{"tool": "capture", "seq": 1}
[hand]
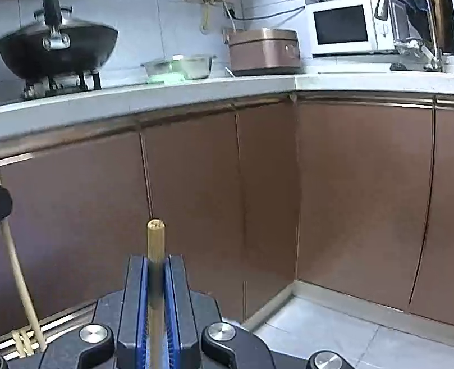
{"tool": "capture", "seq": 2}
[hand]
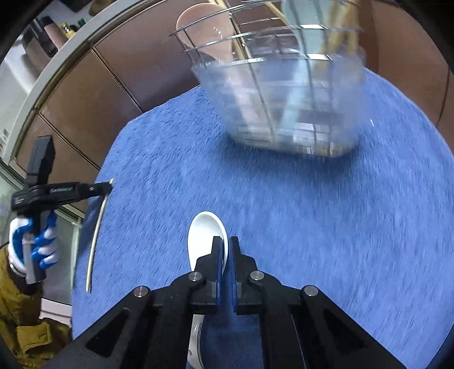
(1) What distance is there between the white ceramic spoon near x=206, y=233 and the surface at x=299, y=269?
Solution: roughly 8.3cm
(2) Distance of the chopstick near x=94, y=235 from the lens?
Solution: Maybe 21.5cm.
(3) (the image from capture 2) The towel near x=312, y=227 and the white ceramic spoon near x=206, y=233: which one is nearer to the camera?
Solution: Going with the towel.
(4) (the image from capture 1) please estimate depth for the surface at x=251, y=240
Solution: I'd estimate 97.4cm.
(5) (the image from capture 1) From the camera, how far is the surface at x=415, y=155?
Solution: I'd say 86.0cm.
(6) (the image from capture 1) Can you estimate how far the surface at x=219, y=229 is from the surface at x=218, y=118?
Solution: About 26.9cm.
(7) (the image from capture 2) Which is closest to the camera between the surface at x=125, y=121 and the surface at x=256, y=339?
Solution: The surface at x=256, y=339 is closest.
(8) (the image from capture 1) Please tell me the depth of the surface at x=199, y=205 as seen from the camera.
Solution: It's roughly 78.8cm from the lens.
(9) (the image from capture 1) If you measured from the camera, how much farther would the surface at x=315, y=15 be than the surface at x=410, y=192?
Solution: My estimate is 53.5cm.
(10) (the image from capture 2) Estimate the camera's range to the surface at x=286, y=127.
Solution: Close to 13.3cm.
